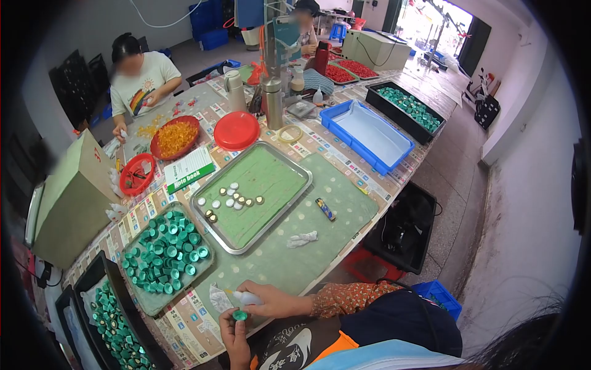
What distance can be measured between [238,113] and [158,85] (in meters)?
0.74

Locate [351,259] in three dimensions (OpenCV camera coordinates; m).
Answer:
(0.365, 0.500, 1.173)

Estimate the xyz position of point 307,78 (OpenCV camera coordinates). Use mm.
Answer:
(53, -540, 852)

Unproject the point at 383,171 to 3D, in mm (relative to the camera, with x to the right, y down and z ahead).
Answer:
(311, -50, 637)

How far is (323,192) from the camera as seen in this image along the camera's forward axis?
1.971 feet

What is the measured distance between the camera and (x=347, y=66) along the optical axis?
3.999 feet

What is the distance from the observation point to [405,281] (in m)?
1.13

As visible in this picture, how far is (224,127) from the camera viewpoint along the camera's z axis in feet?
2.23

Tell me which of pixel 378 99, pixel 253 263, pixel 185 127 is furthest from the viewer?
pixel 378 99

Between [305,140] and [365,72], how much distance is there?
962 millimetres

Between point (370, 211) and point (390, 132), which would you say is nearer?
point (370, 211)

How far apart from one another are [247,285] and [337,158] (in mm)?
516

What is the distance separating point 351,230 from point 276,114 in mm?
496

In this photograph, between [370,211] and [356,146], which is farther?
[356,146]

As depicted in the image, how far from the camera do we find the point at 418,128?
2.481ft

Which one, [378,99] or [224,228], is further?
[378,99]

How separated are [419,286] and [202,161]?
58.71 inches

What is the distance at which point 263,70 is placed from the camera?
1.999 feet

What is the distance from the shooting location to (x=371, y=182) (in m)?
0.64

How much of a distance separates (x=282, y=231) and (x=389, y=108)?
2.653ft

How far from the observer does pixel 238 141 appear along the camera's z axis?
680mm

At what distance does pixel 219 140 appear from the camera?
0.68 m

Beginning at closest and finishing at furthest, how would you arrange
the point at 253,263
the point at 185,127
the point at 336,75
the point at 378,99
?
the point at 253,263, the point at 185,127, the point at 378,99, the point at 336,75
